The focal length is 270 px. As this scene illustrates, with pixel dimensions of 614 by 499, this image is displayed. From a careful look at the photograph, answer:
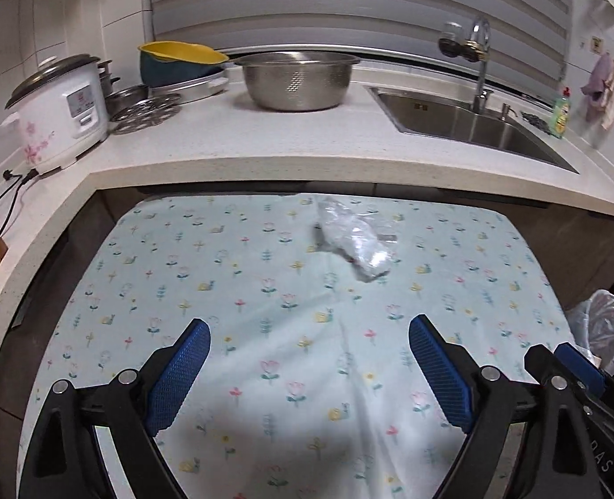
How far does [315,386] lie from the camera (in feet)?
0.700

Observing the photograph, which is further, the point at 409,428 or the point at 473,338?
the point at 473,338

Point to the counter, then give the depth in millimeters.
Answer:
[236, 141], 402 millimeters

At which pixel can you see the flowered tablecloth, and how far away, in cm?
(262, 331), 25.3 cm

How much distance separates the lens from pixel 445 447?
162 mm

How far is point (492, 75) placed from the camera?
703 millimetres

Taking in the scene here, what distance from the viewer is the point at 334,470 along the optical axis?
16.0 centimetres

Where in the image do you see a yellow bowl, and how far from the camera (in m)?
(181, 50), 0.627 m

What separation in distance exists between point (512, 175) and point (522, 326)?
271 millimetres

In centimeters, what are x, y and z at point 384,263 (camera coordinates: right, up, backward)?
(8.4, -1.6, -28.8)

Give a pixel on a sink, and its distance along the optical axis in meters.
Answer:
[475, 125], 0.710 meters

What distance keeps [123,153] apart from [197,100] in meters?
0.314

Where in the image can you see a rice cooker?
[61, 110]

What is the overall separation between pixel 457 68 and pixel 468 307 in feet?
3.014

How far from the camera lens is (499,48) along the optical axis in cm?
61.2

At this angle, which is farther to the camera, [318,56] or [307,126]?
[318,56]

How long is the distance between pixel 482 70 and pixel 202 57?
87.6 centimetres

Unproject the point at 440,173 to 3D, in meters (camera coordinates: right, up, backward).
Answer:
(0.203, 0.114, -0.369)

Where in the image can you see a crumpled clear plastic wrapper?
[357, 238]

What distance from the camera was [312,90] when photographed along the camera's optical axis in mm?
468

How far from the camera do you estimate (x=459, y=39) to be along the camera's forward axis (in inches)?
16.69

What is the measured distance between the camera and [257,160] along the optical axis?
0.364m

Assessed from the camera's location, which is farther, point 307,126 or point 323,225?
point 307,126
